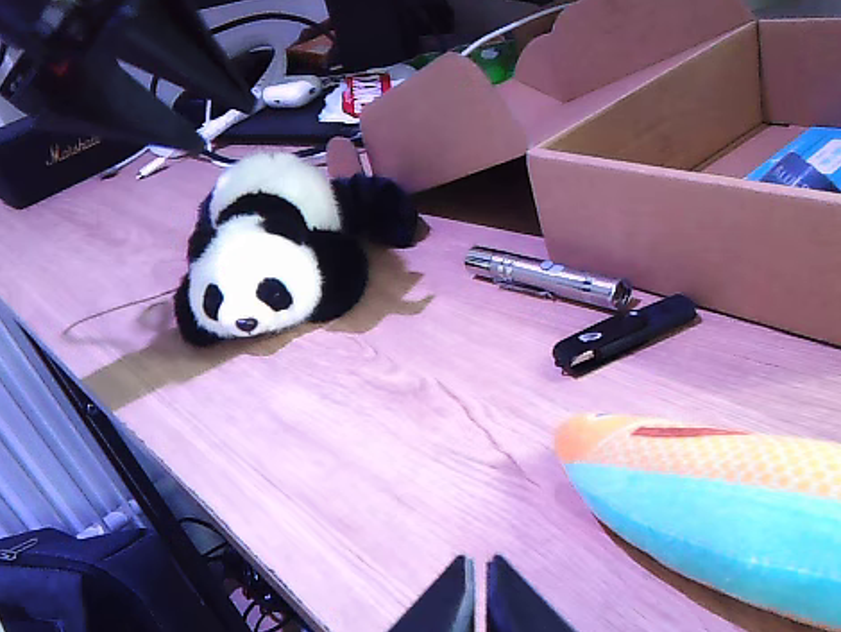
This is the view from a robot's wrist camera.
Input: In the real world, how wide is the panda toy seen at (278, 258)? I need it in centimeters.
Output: 11.5
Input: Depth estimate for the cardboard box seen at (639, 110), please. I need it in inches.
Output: 18.8
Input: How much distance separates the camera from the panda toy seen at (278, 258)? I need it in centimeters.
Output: 46.6
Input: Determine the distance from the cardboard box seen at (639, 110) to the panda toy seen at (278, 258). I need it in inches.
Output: 9.0
